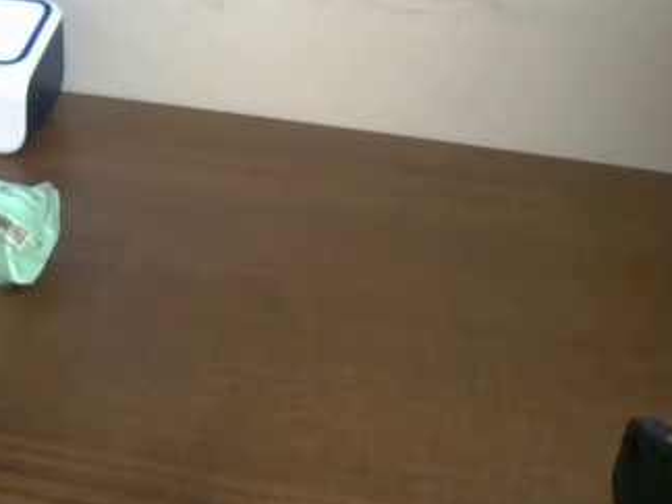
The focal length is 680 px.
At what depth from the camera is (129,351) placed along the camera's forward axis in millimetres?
343

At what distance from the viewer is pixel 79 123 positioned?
551mm

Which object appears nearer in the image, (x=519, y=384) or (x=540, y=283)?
(x=519, y=384)

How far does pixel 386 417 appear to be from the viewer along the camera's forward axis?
0.34 m

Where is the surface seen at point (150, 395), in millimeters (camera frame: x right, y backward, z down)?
(-89, -322, 68)

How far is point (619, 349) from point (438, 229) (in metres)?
0.14

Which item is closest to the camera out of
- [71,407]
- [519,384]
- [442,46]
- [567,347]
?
[71,407]

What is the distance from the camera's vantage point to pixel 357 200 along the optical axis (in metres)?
0.51

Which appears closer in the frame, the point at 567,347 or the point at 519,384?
the point at 519,384

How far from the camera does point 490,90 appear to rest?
1.975 feet

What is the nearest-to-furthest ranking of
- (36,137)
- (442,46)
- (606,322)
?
(606,322), (36,137), (442,46)

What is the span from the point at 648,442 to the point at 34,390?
0.942 feet

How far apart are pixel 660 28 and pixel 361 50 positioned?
0.815 feet

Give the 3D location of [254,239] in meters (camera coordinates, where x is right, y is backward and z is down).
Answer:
(-0.055, -0.445, -0.009)

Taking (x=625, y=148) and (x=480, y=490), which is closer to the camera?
(x=480, y=490)

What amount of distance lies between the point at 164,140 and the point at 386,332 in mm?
272

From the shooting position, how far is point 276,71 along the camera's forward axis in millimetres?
594

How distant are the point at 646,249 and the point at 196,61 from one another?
15.77 inches

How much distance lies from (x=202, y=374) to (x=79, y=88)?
1.247 feet

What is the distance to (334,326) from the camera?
0.39 m

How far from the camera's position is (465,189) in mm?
556

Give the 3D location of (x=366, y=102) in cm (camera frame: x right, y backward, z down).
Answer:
(2.7, -61.0, -13.6)

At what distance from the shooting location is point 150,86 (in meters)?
0.60
